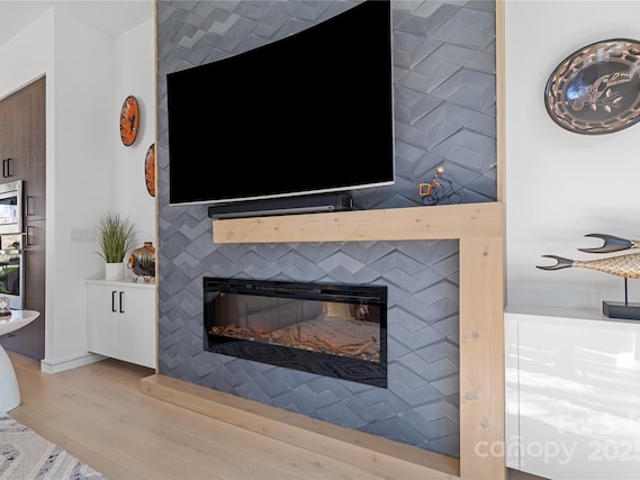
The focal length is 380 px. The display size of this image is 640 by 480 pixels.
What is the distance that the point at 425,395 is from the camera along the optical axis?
1638 millimetres

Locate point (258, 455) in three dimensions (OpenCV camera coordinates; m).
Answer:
(-0.29, 1.02, 1.76)

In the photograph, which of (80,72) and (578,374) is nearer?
(578,374)

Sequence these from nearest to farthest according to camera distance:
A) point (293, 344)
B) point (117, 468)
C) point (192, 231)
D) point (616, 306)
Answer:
point (616, 306) → point (117, 468) → point (293, 344) → point (192, 231)

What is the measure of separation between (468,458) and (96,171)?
344 centimetres

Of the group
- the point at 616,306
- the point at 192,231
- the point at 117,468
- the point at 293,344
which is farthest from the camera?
the point at 192,231

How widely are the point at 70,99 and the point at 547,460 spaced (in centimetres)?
392

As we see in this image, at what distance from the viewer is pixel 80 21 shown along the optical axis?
125 inches

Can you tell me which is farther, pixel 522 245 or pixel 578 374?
pixel 522 245

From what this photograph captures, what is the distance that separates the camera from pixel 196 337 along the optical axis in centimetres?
241

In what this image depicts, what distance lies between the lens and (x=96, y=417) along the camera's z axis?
2.14 m

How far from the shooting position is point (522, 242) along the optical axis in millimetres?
1733

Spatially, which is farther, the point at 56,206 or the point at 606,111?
the point at 56,206

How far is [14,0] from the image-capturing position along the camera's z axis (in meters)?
2.89

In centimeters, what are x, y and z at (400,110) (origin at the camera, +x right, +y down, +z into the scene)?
(37, -59, 173)

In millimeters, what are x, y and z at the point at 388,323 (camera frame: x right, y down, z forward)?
(315, 385, 1740)

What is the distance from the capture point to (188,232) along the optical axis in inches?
97.3

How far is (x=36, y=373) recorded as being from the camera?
9.49 feet

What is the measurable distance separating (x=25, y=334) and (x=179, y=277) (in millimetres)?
1889

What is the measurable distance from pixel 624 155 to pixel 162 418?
2607mm

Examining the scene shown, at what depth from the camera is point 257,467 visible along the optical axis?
5.47 ft

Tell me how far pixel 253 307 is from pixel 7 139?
312 centimetres

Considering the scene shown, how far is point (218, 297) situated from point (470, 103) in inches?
69.0
